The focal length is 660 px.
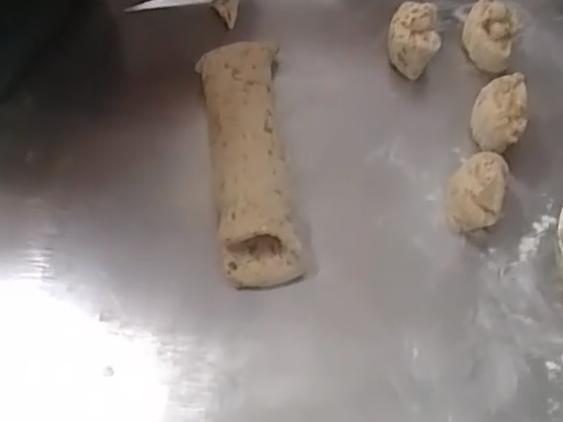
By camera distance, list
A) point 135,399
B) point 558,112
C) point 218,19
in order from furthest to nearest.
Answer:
point 135,399 → point 558,112 → point 218,19

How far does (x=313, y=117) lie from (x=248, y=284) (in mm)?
165

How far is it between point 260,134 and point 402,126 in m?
0.132

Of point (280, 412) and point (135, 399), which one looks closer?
point (280, 412)

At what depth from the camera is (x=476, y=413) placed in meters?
0.450

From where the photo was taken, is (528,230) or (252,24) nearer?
(528,230)

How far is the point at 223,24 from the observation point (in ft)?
2.100

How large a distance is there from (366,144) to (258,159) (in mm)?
102

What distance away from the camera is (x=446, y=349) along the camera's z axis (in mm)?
472

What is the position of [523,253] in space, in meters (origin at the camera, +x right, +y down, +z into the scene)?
(0.189, 0.033, 0.512)

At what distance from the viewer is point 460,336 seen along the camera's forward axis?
0.478 metres

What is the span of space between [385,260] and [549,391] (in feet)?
0.488

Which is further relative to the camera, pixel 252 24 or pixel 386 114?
pixel 252 24

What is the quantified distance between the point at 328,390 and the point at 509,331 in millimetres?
141

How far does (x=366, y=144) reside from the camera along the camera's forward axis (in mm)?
561

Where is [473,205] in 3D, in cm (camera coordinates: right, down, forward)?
(14.6, -0.5, 49.9)

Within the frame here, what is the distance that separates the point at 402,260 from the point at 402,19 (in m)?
0.216

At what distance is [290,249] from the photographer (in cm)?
49.1

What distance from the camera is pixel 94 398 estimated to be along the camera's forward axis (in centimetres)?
93.3

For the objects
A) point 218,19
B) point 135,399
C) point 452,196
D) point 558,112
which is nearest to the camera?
point 452,196

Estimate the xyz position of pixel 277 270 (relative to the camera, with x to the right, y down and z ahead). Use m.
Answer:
(-0.003, 0.044, 0.497)

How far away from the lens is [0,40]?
1.996ft

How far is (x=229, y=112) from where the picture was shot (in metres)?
0.543
